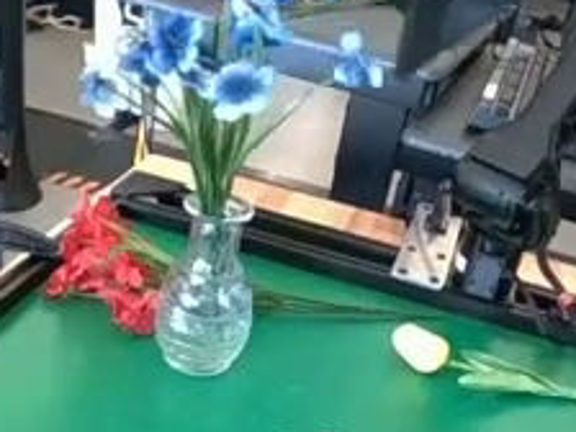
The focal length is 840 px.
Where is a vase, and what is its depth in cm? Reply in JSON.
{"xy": [207, 302], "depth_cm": 61.8}
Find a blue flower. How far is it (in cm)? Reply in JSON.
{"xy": [240, 91], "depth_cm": 46.1}
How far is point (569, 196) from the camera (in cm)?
97.4
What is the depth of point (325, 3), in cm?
115.5
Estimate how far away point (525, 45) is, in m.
1.22
